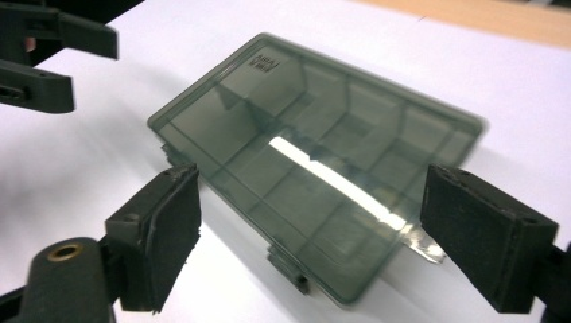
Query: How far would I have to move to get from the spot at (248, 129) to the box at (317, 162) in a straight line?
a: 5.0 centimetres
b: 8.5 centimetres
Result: b
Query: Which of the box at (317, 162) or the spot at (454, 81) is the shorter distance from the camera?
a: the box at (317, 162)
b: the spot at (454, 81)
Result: a
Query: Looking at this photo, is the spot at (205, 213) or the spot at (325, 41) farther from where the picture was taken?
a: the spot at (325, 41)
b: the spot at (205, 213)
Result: a
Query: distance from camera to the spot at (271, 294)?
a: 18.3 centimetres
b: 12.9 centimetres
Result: a
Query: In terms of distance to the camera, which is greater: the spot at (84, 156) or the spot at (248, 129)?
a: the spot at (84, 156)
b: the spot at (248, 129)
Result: a
